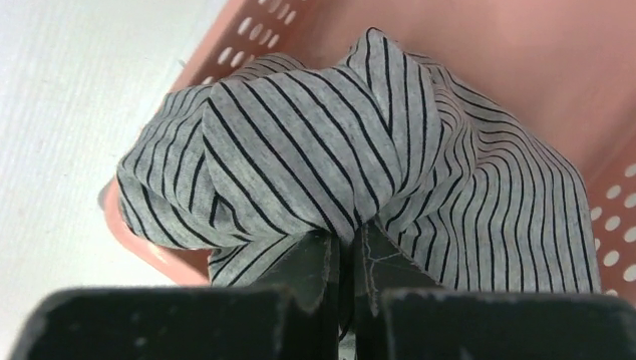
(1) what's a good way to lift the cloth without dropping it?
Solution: pinch a thick fold and lift slowly
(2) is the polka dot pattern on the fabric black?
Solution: the fabric doesn't have polka dots, it has dark stripes on grey.
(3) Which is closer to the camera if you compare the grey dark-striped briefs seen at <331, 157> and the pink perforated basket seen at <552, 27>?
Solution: the grey dark-striped briefs
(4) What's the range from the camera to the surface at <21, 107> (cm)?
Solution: 27 centimeters
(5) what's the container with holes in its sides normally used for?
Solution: holding and storing things
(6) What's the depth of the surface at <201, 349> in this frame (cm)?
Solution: 3 centimeters
